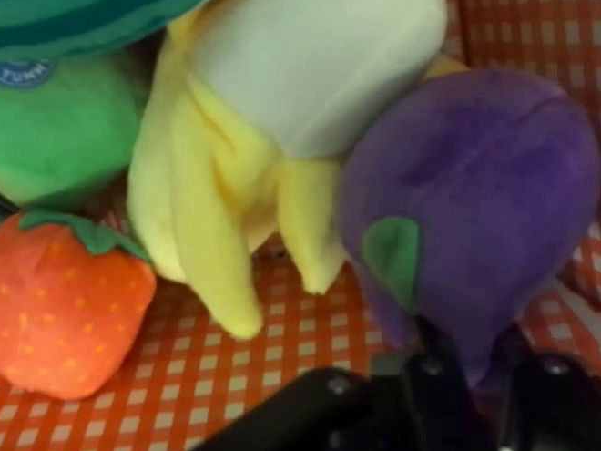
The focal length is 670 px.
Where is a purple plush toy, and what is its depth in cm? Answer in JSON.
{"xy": [468, 193], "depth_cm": 13.8}
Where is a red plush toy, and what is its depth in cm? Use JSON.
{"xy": [67, 280], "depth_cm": 18.5}
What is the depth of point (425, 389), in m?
0.118
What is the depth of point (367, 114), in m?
0.164
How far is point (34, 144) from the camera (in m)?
0.183
